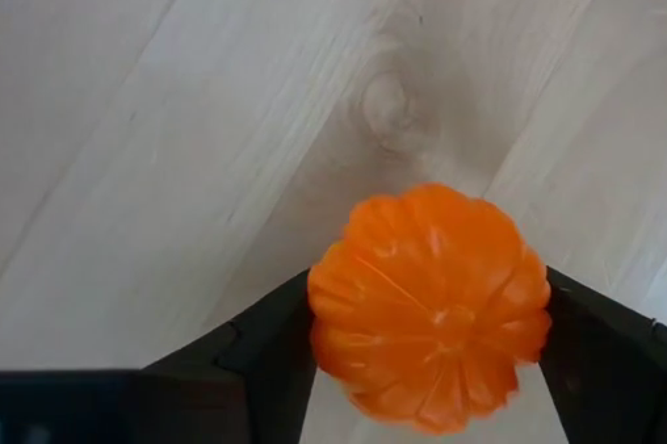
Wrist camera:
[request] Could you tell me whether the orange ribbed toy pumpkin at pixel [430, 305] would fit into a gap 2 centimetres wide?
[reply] Nope
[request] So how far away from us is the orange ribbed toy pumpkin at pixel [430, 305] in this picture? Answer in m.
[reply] 0.079 metres
